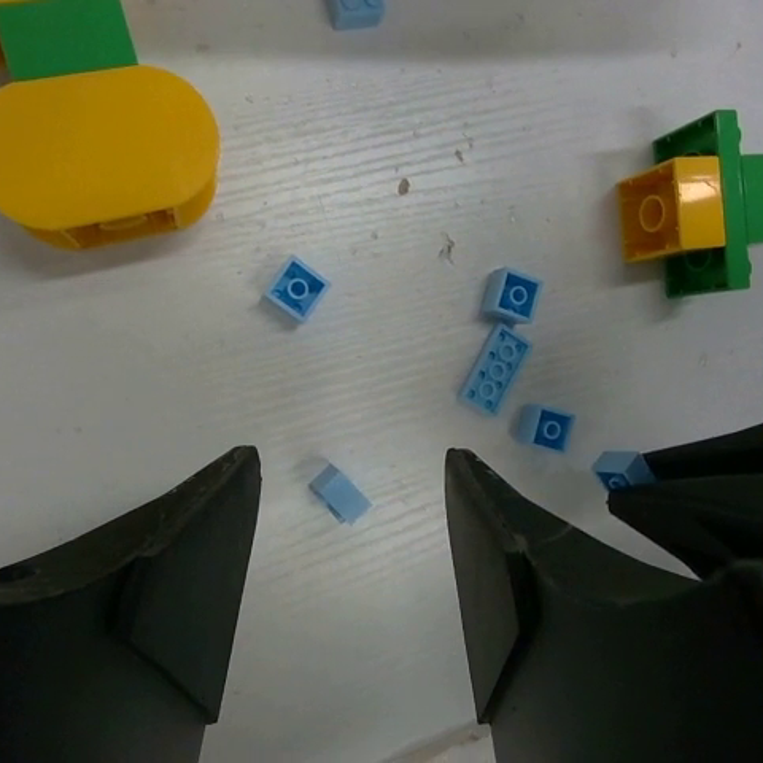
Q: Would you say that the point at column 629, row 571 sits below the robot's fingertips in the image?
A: yes
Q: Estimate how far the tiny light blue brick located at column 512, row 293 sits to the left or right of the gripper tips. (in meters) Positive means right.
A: +0.052
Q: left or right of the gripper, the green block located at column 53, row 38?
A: left
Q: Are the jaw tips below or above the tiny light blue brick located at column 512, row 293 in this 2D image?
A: below
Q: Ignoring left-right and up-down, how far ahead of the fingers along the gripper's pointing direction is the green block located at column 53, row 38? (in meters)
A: 0.088
